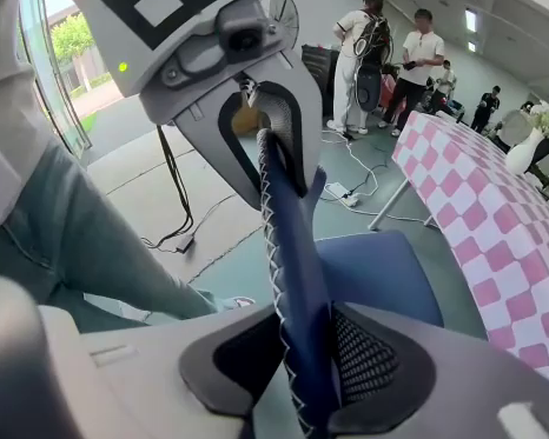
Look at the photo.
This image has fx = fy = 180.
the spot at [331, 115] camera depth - 2.135 m
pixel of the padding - [303, 365]
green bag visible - N
